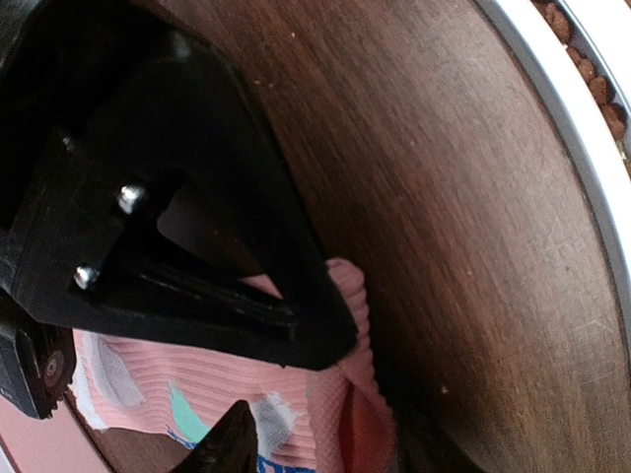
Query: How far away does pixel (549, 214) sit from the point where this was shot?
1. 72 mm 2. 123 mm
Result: 1. 72 mm
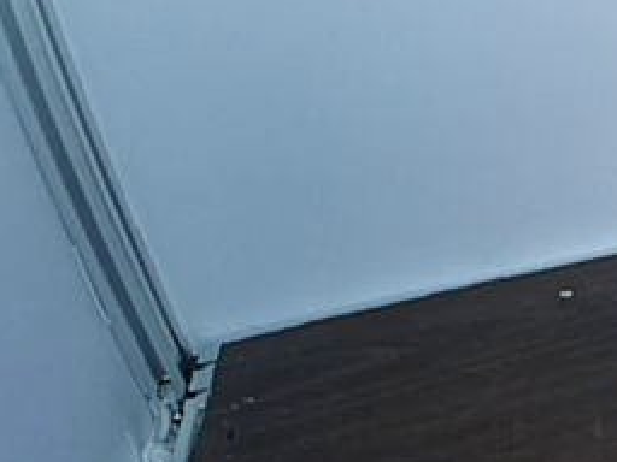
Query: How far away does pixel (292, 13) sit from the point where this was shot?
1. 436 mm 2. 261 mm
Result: 1. 436 mm
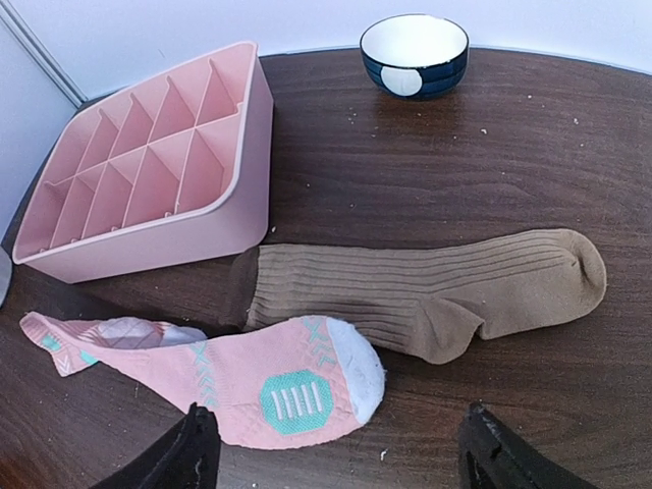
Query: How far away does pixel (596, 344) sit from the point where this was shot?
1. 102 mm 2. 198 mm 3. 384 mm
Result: 2. 198 mm
